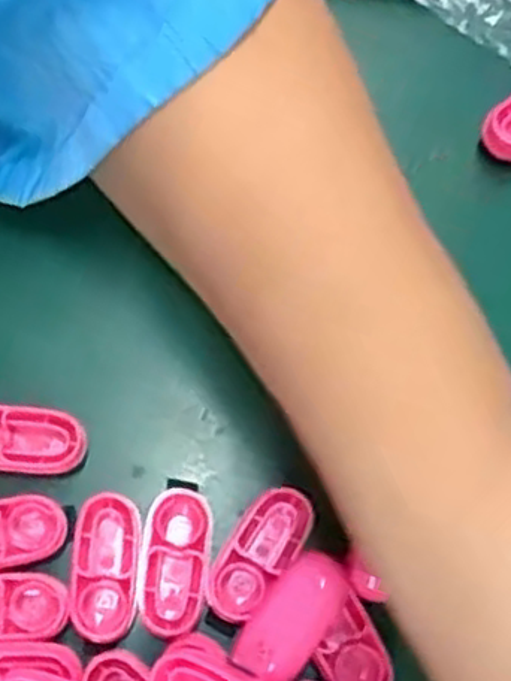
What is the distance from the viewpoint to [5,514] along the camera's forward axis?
217 millimetres

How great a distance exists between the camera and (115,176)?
222 mm

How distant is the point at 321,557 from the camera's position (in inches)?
8.22

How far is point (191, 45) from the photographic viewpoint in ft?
0.62

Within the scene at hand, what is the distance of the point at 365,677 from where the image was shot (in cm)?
21.1

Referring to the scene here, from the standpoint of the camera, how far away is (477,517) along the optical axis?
0.539 ft

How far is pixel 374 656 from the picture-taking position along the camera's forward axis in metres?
0.21

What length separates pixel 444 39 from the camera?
0.891 feet

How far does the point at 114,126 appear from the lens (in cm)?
20.2
